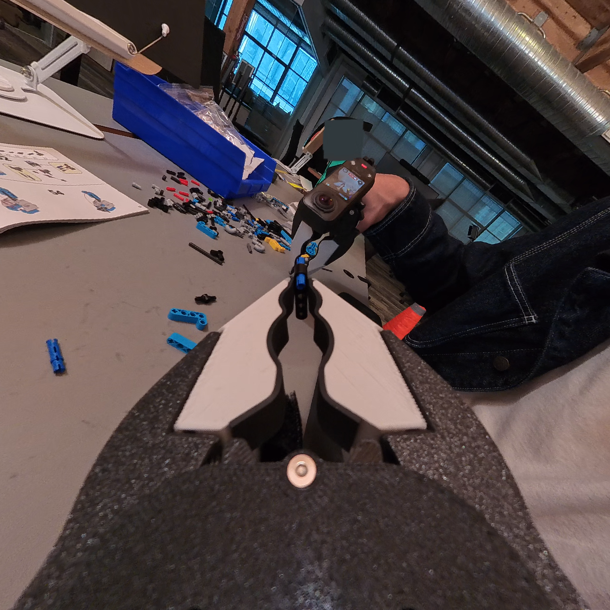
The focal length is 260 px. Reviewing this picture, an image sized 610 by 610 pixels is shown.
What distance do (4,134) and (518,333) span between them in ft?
2.02

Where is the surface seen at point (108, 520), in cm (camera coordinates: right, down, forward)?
(-3.7, 4.0, 4.8)

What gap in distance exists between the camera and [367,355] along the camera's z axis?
8.4cm

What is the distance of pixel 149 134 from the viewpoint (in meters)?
0.50

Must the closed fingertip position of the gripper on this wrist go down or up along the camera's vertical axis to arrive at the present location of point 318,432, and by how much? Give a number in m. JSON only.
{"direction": "down", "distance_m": 0.122}

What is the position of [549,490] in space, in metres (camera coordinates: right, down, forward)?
(0.202, 0.153, 0.211)

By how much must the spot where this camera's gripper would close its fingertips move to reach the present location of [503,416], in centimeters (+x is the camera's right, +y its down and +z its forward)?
(20.9, 13.3, 11.7)

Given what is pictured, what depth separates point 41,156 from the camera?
0.944 feet

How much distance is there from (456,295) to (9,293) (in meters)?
0.52

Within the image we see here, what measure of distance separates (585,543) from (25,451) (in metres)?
0.36

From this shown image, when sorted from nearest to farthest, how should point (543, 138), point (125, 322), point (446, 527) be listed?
point (446, 527) → point (125, 322) → point (543, 138)

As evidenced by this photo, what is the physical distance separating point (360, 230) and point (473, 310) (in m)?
0.19

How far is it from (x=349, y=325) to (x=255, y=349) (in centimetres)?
3.6

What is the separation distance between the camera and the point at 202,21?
43.6 centimetres

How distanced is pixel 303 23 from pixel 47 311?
6.65 metres

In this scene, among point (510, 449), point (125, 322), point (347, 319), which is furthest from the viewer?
point (510, 449)

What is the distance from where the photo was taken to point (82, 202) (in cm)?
26.8

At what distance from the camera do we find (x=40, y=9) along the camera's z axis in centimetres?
27.0

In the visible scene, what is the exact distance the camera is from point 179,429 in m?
0.06

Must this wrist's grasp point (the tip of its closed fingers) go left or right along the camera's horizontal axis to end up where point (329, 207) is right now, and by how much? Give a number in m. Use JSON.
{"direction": "right", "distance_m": 0.026}

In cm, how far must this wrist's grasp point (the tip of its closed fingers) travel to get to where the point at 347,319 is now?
5.7

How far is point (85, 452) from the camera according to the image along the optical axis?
0.436 feet

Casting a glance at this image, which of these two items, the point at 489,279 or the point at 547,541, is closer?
the point at 547,541

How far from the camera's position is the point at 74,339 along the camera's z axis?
0.557ft

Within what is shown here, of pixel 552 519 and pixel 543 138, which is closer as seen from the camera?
pixel 552 519

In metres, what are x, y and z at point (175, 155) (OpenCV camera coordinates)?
(-0.259, -0.299, 0.512)

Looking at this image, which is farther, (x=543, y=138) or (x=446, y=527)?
(x=543, y=138)
